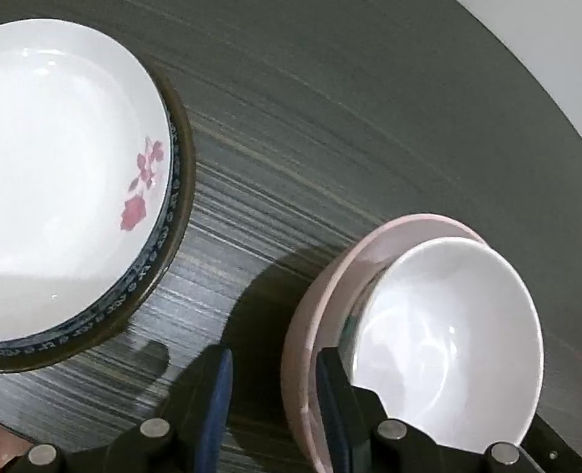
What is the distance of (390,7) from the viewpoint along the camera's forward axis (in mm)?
351

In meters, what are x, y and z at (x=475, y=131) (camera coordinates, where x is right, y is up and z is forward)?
(0.195, 0.113, 0.359)

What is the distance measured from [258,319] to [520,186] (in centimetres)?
34.0

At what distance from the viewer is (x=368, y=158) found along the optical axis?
28.6cm

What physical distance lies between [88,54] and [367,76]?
0.224m

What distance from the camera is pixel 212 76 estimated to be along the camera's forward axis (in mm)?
245

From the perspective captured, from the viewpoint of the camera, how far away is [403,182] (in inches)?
11.66

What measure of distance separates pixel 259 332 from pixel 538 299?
1.052 ft

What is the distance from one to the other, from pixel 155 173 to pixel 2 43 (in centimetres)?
13.8

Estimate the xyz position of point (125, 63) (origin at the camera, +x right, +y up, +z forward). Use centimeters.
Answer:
(-9.6, 10.4, 19.3)

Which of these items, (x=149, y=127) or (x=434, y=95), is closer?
(x=149, y=127)

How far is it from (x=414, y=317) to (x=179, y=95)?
0.199m

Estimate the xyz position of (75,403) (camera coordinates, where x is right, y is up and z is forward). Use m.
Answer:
(-0.125, -0.096, 0.180)

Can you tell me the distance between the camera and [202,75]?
0.792 ft

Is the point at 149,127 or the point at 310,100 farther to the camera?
the point at 310,100

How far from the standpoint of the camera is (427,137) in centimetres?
32.1

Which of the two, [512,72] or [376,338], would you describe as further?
[512,72]

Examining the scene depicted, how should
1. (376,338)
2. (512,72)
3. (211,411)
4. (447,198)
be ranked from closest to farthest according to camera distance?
(211,411) → (376,338) → (447,198) → (512,72)

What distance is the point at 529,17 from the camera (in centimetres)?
40.2

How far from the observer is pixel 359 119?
11.44 inches

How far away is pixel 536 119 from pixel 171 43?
48.4 centimetres

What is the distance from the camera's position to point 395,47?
0.334 meters

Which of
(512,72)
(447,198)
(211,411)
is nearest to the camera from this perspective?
(211,411)
